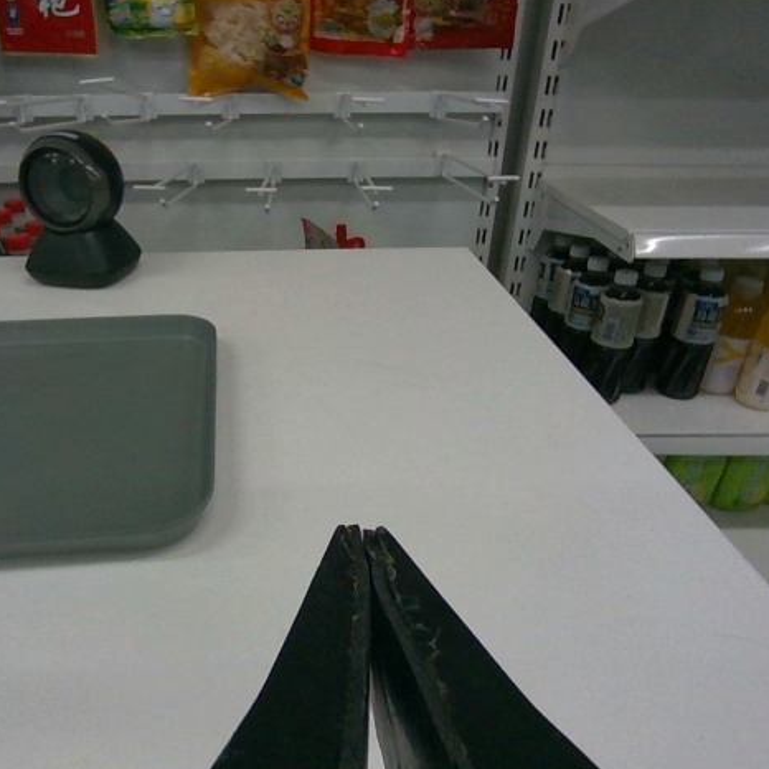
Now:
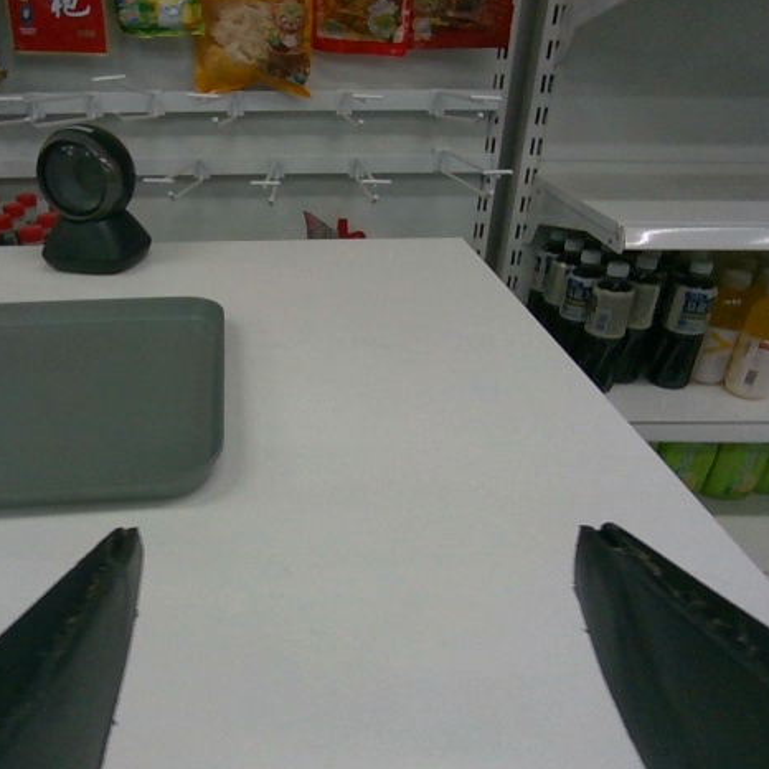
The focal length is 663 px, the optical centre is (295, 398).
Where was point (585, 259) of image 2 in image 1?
[591, 267]
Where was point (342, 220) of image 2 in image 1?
[341, 226]
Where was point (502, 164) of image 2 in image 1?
[505, 168]
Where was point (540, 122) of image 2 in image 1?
[544, 125]
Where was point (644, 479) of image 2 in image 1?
[675, 522]
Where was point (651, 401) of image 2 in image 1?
[659, 412]
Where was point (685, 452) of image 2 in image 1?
[694, 465]
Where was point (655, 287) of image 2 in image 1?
[664, 295]
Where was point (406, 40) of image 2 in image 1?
[407, 40]
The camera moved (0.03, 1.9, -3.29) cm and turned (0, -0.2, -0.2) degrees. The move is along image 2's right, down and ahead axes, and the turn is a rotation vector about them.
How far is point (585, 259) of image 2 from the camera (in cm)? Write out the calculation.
In image 1: (591, 267)
Lens distortion: small
Corrected for the turn = (591, 267) rotated by (0, 0.2, 0.2) degrees = (594, 268)
Disparity in x = 594 - 585 = 9 px, too small to triangulate
Depth ~ 105.6 cm
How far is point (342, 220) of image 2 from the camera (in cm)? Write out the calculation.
In image 1: (341, 226)
Lens distortion: small
Corrected for the turn = (341, 226) rotated by (0, 0.2, 0.2) degrees = (344, 226)
Disparity in y = 226 - 220 = 6 px, too small to triangulate
Depth ~ 115.3 cm
